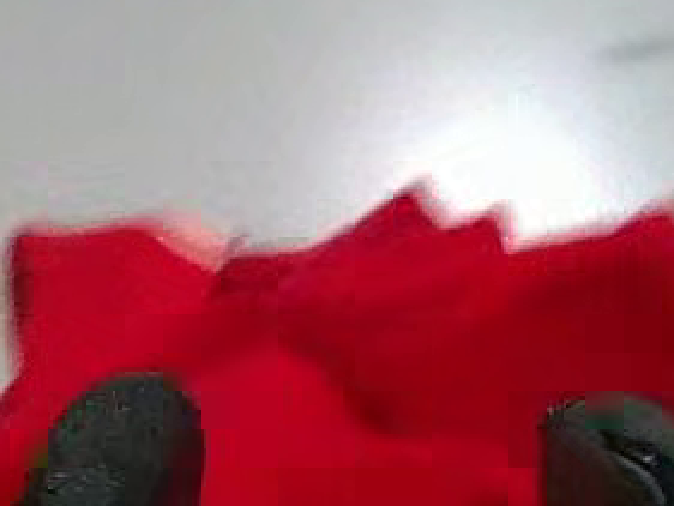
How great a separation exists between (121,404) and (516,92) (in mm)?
231

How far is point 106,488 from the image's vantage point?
0.233ft

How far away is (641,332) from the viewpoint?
13.7 centimetres

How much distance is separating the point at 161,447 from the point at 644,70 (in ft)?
0.779

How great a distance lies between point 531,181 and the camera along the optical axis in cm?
26.8

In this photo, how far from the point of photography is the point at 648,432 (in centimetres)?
8.2

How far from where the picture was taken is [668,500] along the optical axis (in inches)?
2.87

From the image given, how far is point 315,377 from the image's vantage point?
0.165m

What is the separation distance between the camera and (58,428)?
8.0 cm

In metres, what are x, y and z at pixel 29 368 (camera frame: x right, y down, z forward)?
(-0.072, 0.027, 0.224)

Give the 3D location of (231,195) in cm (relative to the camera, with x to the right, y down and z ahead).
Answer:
(-3.3, -1.7, 30.6)

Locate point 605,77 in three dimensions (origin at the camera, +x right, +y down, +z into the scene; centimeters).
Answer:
(7.6, -4.9, 28.8)

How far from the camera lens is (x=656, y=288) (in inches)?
5.43

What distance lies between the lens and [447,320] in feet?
0.502

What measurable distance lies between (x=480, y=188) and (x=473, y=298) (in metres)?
0.123
